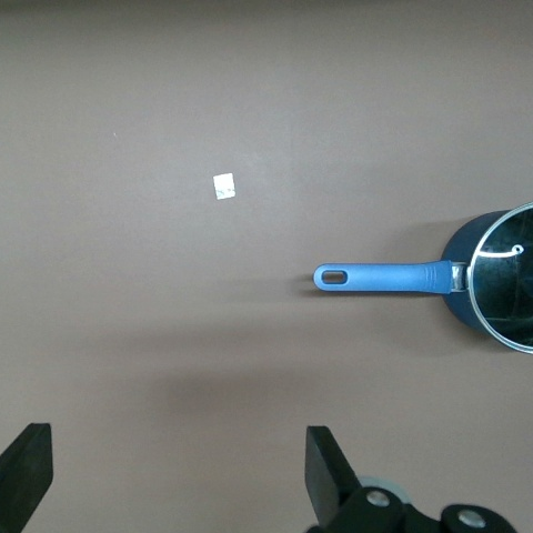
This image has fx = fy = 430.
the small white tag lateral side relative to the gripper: right
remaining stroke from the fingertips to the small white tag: 41.2 centimetres
